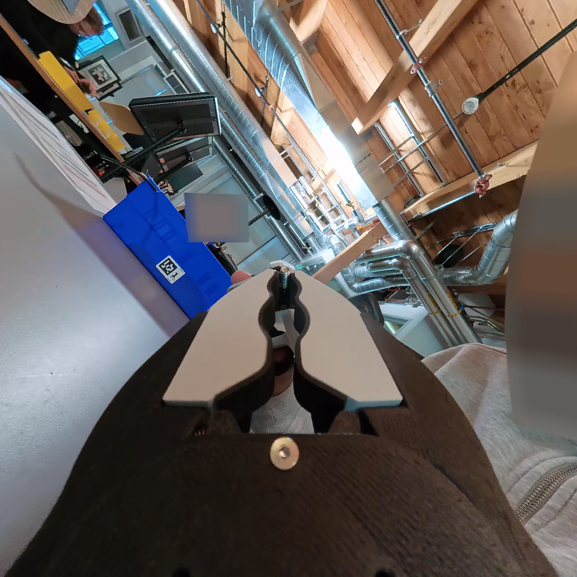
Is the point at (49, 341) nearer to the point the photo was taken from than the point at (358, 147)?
Yes
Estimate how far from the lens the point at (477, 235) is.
Roughly 9.7 feet.
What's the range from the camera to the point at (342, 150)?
Approximately 8.5 feet.
